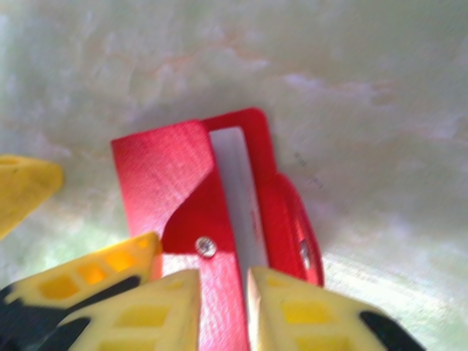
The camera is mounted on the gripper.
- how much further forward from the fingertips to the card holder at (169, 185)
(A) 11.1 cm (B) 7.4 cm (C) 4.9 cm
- (C)
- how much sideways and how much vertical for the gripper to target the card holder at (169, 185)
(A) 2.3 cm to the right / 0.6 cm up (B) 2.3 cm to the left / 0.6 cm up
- (B)
